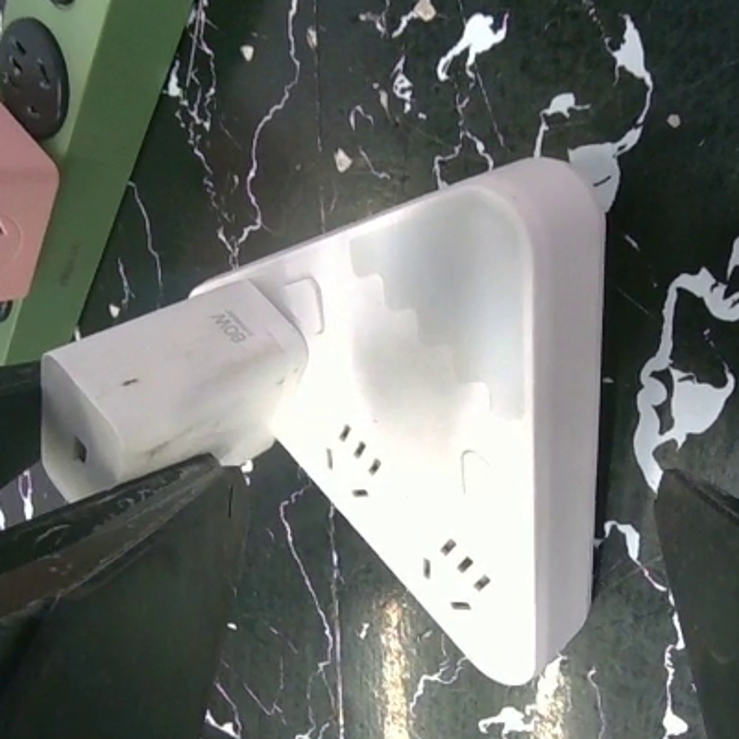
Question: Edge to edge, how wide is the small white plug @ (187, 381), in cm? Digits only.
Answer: 3.5

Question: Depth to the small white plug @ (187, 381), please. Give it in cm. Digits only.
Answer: 16.8

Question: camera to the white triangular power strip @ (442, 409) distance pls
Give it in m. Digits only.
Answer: 0.170

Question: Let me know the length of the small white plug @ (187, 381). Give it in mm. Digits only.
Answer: 70

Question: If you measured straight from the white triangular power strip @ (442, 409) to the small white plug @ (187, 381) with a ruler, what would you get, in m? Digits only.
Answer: 0.060

